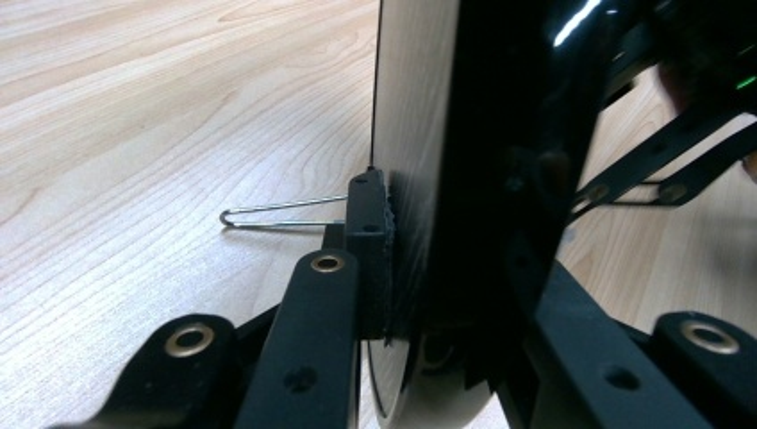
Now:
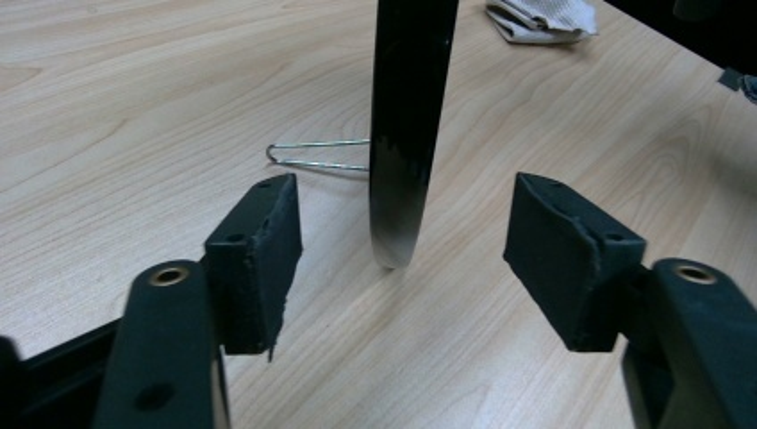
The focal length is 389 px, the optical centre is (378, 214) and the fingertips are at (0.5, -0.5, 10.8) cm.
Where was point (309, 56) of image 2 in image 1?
[256, 81]
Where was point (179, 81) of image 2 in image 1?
[102, 129]
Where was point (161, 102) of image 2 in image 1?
[82, 160]
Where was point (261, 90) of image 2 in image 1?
[204, 131]
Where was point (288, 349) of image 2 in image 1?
out of view
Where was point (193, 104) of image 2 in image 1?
[123, 158]
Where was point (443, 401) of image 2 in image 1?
out of view
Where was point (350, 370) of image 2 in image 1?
out of view
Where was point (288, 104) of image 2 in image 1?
[238, 146]
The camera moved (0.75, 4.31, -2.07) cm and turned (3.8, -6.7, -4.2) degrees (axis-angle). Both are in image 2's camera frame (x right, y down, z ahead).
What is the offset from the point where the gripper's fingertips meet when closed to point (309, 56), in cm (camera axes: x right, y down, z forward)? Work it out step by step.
In image 1: (256, 81)
Lens distortion: small
Corrected for the turn = (256, 81) rotated by (-3.8, 6.7, 4.2) degrees = (315, 106)
Parallax in y = 106 − 56 = 50 px
Pixels from centre = 106 − 214 = -108 px
Depth = (focal length × move down − pixels from centre × move ahead) ÷ parallax = (389 × 4.31 − (-108) × (-2.07)) ÷ 50 = (1676.59 − 223.56) ÷ 50 = 1453.03 ÷ 50 = 29.1 cm
Right of the camera = (x − centre x) × depth ÷ focal length = (309 − 378) × 29.1 ÷ 389 = -5.2 cm
Down from the camera = (y − centre y) × depth ÷ focal length = (56 − 214) × 29.1 ÷ 389 = -11.8 cm
From the fingertips = (right, down, depth) − fingertips = (-5.2, -11.8, 29.1) − (0.5, -0.5, 10.8) = (-5.7, -11.3, 18.3) cm
Between the fingers? no
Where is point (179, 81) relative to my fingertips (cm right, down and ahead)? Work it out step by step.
In image 1: (102, 129)
Lens distortion: small
Corrected for the turn = (102, 129) rotated by (-3.8, 6.7, 4.2) degrees = (174, 144)
Parallax in y = 144 − 81 = 63 px
Pixels from centre = 144 − 214 = -70 px
Depth = (focal length × move down − pixels from centre × move ahead) ÷ parallax = (389 × 4.31 − (-70) × (-2.07)) ÷ 63 = (1676.59 − 144.9) ÷ 63 = 1531.69 ÷ 63 = 24.3 cm
Right of the camera = (x − centre x) × depth ÷ focal length = (179 − 378) × 24.3 ÷ 389 = -12.4 cm
Down from the camera = (y − centre y) × depth ÷ focal length = (81 − 214) × 24.3 ÷ 389 = -8.3 cm
From the fingertips = (right, down, depth) − fingertips = (-12.4, -8.3, 24.3) − (0.5, -0.5, 10.8) = (-12.9, -7.8, 13.5) cm
Between the fingers? no
